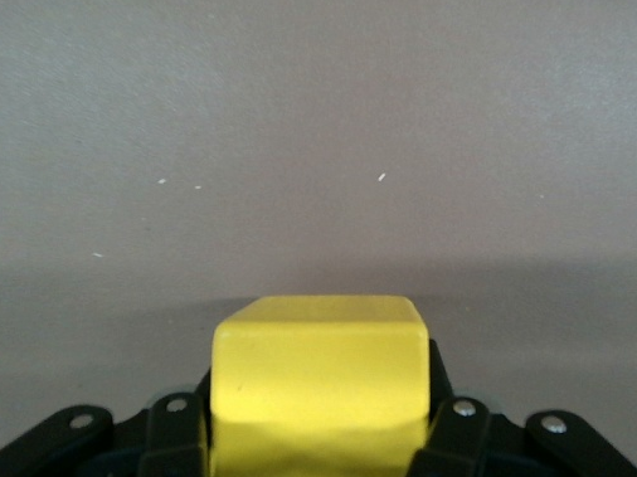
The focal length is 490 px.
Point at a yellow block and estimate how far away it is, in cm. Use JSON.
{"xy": [321, 375], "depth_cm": 10.9}
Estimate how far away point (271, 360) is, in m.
0.110
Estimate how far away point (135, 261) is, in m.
0.175
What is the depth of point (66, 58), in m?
0.173
